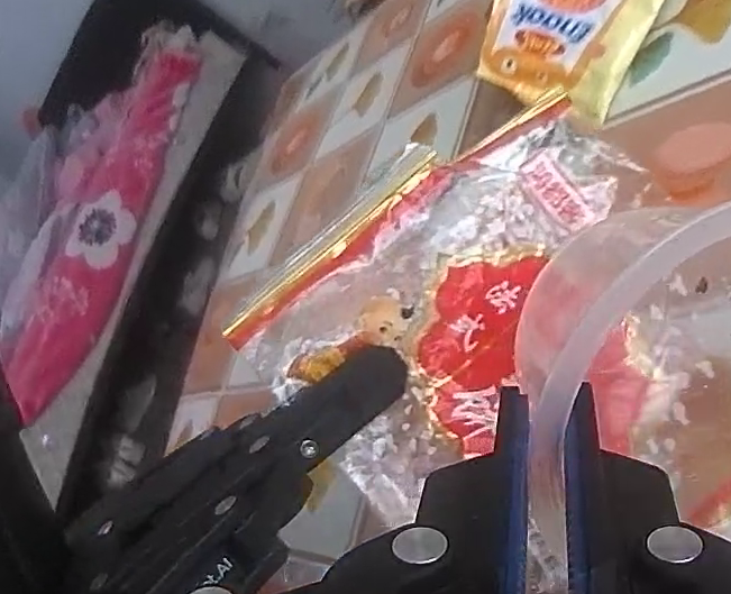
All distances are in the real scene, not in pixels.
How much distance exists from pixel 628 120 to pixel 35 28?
3.042 metres

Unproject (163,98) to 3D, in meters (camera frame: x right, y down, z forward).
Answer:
(-0.803, -0.724, 2.530)

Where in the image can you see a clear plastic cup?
(718, 358)

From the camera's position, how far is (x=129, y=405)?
2.205m

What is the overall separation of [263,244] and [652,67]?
33.4 centimetres

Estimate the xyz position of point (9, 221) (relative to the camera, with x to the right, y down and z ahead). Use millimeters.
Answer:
(-1644, -294, 2869)

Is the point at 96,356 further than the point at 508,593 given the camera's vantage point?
Yes

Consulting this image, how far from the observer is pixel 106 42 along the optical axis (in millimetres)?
2680

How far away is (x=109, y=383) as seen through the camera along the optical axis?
2161 millimetres

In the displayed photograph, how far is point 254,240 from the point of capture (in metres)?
0.543

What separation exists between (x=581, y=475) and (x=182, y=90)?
270.0cm

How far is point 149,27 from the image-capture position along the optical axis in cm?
262.0

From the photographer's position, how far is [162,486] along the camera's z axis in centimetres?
19.9

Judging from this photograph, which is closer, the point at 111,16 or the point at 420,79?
the point at 420,79

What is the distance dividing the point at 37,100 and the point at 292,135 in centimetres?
289.6

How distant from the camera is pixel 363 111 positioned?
0.493 metres

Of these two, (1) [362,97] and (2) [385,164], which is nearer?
(2) [385,164]

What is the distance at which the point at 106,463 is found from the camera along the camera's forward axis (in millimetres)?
2150
